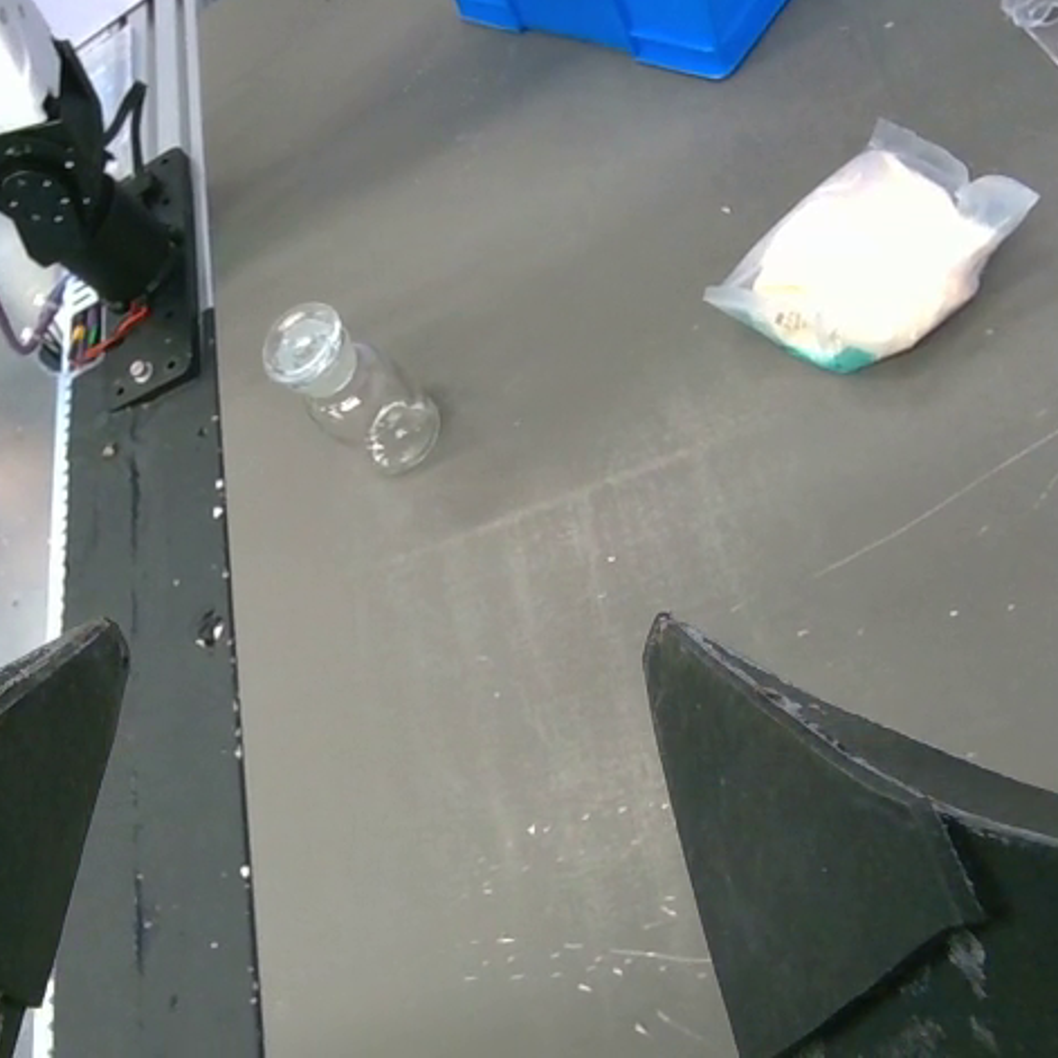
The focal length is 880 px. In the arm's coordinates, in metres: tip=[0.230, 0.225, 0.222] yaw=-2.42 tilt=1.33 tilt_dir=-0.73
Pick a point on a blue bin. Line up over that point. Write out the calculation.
Blue bin: pixel (692, 25)
Spot straight below the gripper: (649, 793)
Gap right in the image ≈ 0.066 m
Gap up in the image ≈ 0.329 m
Image right, in the arm's axes = (cos(yaw), sin(yaw)) = (cos(-2.42), sin(-2.42)) = (-0.751, -0.661)
Image up, in the arm's axes = (-sin(yaw), cos(yaw)) = (0.661, -0.751)
Move = gap right · image right + gap up · image up = 0.066 · (-0.751, -0.661) + 0.329 · (0.661, -0.751) = (0.168, -0.291) m
New position = tip + move = (0.230, 0.225) + (0.168, -0.291) = (0.398, -0.066) m
Distance to move = √(0.168² + (-0.291)²) = 0.336 m
Lined up already (within 0.02 m)? 0.336 ≥ 0.02, so no
